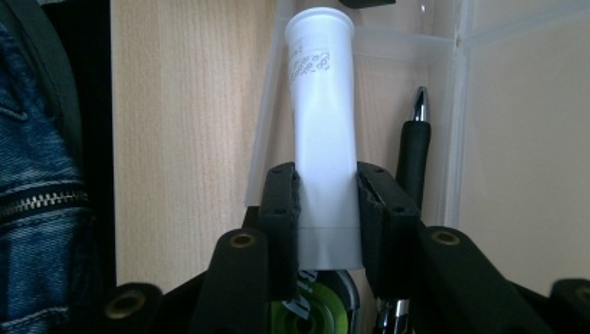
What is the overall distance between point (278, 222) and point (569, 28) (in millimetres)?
164

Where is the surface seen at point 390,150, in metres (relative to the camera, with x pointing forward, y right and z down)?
(0.134, 0.041, -0.007)

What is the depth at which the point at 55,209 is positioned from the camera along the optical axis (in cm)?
14.7

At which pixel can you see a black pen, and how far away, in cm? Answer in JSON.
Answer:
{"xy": [413, 150], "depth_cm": 12.3}

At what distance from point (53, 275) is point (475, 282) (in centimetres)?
17.2

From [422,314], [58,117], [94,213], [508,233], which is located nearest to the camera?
[422,314]

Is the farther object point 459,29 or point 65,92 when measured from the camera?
point 65,92

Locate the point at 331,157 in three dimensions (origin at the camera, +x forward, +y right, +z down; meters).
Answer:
(0.086, 0.010, -0.003)

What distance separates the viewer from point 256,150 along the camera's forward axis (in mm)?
135

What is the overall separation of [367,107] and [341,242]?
0.07 m

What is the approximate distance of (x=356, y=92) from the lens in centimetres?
13.7

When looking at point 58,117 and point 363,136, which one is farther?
point 58,117

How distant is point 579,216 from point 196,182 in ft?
0.53

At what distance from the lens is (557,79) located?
13.6 centimetres

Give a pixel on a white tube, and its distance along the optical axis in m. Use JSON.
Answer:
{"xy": [321, 128], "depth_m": 0.087}

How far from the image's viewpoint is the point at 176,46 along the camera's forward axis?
140mm

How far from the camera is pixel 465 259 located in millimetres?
60

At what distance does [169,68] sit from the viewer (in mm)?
139

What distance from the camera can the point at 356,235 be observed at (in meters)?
0.08
